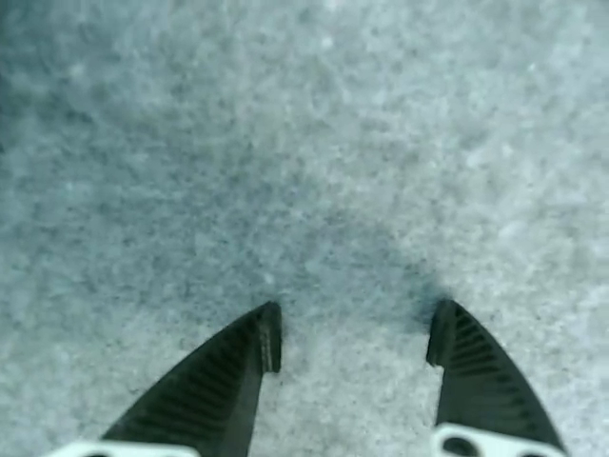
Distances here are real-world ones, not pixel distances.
* **range pixel (446, 360) to pixel (501, 338):** 0.028 m
* **depth of pixel (39, 141):** 0.105 m
* **viewer distance to pixel (339, 288):** 0.116 m
